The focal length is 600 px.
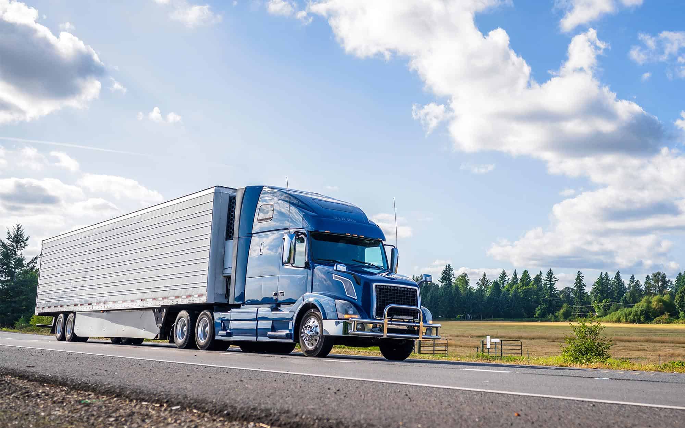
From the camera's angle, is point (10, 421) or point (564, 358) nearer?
point (10, 421)

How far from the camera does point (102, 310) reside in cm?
2155

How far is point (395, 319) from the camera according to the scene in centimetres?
1294

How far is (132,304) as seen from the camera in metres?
19.5

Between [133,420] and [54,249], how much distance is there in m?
25.6

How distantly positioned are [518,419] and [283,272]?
10293mm

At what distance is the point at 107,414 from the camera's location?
4.89m

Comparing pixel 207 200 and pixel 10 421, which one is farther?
pixel 207 200

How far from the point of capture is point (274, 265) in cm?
1453

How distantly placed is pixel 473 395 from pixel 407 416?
4.40 ft

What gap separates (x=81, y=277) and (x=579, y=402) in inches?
878

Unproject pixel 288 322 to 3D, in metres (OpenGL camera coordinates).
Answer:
(-1.24, -2.48, -13.73)

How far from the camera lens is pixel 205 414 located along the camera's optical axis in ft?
15.7

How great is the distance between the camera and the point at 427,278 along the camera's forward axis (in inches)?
564

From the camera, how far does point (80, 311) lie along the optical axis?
76.4ft

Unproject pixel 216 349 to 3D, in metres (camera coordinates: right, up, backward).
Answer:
(-3.51, -3.77, -16.69)

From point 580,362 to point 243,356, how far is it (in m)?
18.0

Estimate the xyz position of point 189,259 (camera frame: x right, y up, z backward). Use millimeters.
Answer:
(-4367, -1293, -17031)

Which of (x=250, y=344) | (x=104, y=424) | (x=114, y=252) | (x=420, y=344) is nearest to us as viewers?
(x=104, y=424)

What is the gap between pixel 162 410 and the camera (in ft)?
16.4

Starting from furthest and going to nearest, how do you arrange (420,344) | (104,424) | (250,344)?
(420,344) > (250,344) > (104,424)

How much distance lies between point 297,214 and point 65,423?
984cm

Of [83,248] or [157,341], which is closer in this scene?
[83,248]
